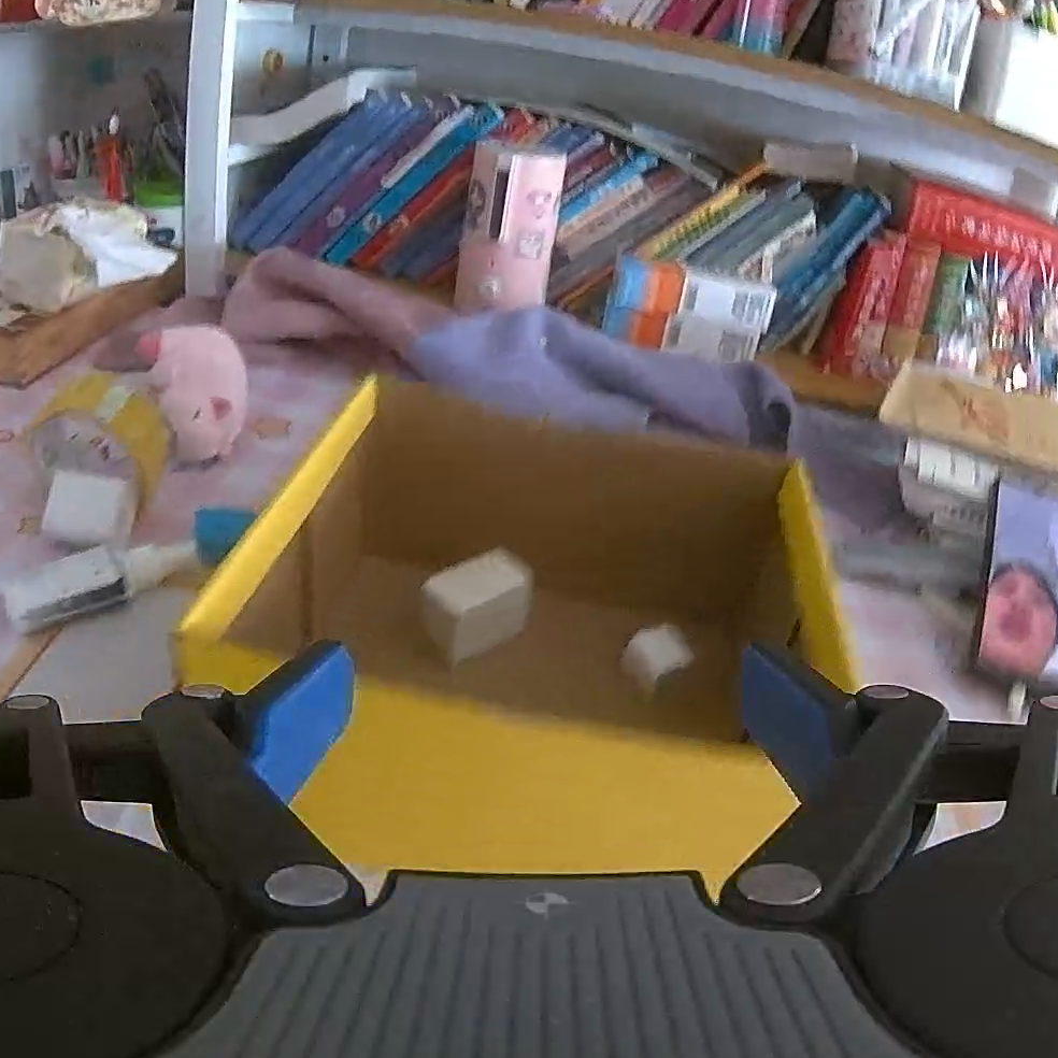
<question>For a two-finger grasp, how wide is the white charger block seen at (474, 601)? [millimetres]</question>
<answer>61</answer>
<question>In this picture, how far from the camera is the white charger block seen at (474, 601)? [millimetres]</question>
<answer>397</answer>
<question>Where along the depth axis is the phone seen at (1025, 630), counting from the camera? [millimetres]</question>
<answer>445</answer>
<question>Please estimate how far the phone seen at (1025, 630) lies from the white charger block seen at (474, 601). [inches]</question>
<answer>13.9</answer>
